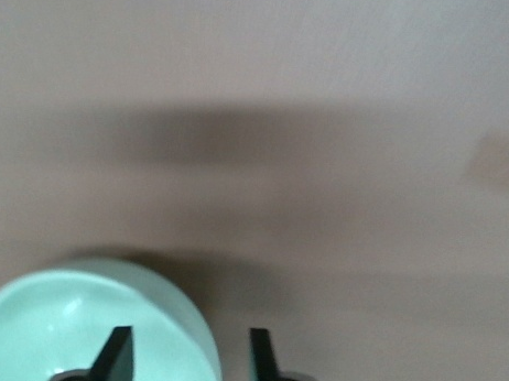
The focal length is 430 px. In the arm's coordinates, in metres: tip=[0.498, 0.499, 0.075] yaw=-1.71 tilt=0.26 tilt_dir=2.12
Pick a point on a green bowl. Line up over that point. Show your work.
Green bowl: pixel (32, 333)
Going straight down, the gripper lands at: (228, 264)
Offset right in the image ≈ -0.115 m
Offset up in the image ≈ -0.044 m
Image right, in the arm's axes = (cos(yaw), sin(yaw)) = (cos(-1.71), sin(-1.71)) = (-0.139, -0.990)
Image up, in the arm's axes = (-sin(yaw), cos(yaw)) = (0.990, -0.139)
Move = offset right * image right + offset up * image up = -0.115 * (-0.139, -0.990) + (-0.044) * (0.990, -0.139) = (-0.028, 0.120) m
Goal = tip + move = (0.498, 0.499) + (-0.028, 0.120) = (0.470, 0.619) m
Distance to move = sqrt((-0.028)^2 + 0.120^2) = 0.123 m
Lined up before moving (within 0.02 m)? 0.123 >= 0.02, so no
